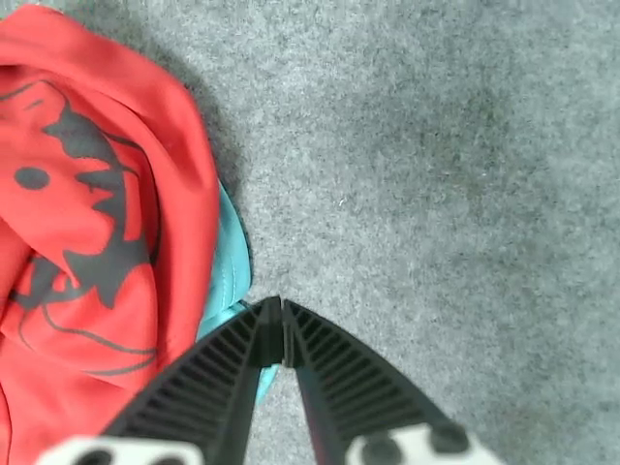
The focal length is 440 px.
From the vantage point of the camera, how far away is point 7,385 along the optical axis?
193mm

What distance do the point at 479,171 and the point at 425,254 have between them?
1.95 inches

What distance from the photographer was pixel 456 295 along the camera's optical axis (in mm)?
231

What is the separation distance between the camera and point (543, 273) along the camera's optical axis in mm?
227

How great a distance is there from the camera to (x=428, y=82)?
0.22m

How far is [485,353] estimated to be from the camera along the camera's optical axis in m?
0.23

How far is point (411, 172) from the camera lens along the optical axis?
224 mm

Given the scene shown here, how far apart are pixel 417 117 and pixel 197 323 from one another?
0.483 feet

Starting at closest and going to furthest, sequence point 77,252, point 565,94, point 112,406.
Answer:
1. point 77,252
2. point 112,406
3. point 565,94

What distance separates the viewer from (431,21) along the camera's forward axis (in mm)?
215

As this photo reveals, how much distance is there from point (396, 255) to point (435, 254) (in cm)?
2.0

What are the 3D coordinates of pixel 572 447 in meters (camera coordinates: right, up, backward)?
(0.143, -0.116, -0.237)

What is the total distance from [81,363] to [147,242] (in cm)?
5.5

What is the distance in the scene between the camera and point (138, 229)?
17.8 centimetres

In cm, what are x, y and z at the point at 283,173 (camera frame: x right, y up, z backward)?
(-1.3, 3.1, -22.7)

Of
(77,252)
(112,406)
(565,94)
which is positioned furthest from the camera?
(565,94)

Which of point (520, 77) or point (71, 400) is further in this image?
point (520, 77)

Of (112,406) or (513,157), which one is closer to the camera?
(112,406)

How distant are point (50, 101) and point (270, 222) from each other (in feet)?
0.36

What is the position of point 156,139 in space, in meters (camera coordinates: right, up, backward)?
(-0.066, 0.041, -0.190)

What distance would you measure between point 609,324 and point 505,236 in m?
0.07

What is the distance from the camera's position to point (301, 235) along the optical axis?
0.23 meters

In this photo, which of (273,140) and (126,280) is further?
(273,140)
